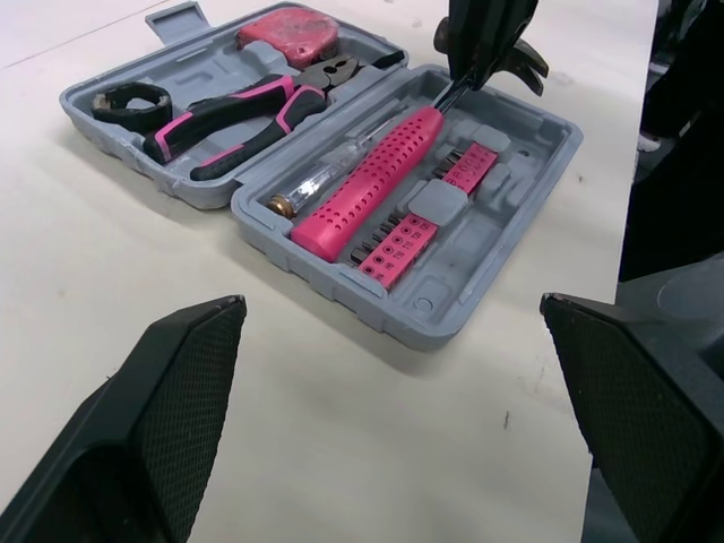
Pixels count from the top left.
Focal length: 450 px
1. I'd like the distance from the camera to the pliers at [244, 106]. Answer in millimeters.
258 millimeters
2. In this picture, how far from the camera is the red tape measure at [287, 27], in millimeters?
316 millimeters
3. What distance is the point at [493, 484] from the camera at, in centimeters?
15.2 centimeters
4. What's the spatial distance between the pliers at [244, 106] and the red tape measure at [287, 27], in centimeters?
9.9 centimeters
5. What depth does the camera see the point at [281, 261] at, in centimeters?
19.4 centimeters
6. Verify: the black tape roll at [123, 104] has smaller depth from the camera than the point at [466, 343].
no
